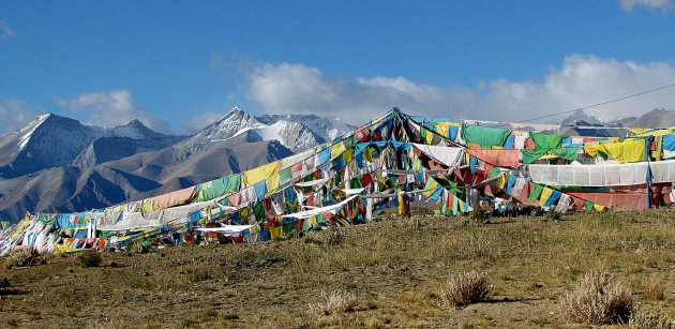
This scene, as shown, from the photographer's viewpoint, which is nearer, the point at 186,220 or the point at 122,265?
the point at 122,265

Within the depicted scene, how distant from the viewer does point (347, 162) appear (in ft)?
129

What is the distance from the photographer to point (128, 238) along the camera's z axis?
36500mm

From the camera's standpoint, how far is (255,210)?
36531 millimetres

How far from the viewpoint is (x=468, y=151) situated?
40.1 meters

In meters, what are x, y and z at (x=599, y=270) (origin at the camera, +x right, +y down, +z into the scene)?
(6.33, 2.56, 17.12)

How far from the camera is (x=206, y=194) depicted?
48.2 meters

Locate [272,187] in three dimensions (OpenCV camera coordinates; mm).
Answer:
(-3639, 1263, 39812)

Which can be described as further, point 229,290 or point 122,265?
point 122,265

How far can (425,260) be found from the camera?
853 inches

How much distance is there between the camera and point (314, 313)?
572 inches

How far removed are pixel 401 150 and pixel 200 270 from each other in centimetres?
2090

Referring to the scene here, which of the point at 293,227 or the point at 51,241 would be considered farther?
the point at 51,241

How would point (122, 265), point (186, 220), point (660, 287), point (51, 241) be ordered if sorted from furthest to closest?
point (51, 241) > point (186, 220) > point (122, 265) > point (660, 287)

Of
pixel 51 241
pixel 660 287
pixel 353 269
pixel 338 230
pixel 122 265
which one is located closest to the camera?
pixel 660 287

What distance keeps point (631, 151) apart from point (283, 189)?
65.7 feet

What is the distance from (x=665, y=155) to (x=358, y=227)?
19383 mm

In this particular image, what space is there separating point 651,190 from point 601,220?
1051 centimetres

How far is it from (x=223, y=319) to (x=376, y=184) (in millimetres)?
23808

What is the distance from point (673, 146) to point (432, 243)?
21775 millimetres

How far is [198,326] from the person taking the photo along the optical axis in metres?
14.4

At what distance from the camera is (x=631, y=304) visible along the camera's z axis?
1252 cm

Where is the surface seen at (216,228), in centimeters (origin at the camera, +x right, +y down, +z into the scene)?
(-590, 315, 3472)
